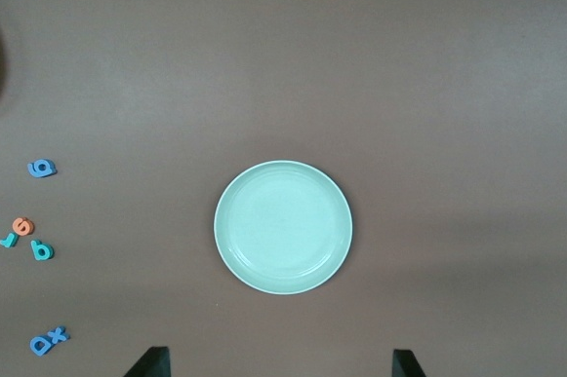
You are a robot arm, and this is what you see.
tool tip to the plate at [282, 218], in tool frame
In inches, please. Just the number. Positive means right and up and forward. -1, +1, +16
